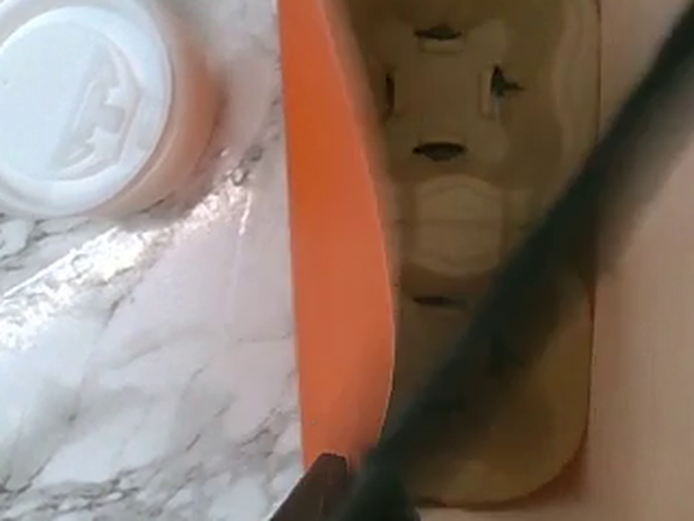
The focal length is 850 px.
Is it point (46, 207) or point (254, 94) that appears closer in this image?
point (46, 207)

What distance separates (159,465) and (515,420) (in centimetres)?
16.1

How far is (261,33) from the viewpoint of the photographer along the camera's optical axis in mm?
379

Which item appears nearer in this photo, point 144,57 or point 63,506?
point 144,57

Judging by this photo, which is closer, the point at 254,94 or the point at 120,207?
the point at 120,207

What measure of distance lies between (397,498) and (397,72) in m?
0.252

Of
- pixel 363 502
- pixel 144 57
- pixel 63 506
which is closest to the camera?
pixel 363 502

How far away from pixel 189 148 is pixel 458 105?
10.5 cm

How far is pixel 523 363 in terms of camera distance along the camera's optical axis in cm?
33.3

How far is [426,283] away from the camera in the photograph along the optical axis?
0.334 m

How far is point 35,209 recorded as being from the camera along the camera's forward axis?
0.324 metres

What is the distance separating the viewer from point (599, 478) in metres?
0.309

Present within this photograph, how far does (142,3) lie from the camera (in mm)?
321

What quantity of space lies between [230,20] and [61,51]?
77 millimetres

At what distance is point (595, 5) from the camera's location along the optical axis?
324mm

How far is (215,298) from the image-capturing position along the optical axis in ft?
1.241

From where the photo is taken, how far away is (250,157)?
0.379 m

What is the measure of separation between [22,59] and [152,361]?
131 millimetres

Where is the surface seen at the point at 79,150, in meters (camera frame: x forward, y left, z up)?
(0.327, 0.099, 0.040)

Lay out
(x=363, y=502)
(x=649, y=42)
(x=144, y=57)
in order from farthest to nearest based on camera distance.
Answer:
1. (x=144, y=57)
2. (x=649, y=42)
3. (x=363, y=502)

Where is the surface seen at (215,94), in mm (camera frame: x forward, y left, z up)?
(375, 55, 69)

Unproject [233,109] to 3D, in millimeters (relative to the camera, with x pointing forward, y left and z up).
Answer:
(379, 48, 64)

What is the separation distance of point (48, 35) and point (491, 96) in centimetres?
16.8
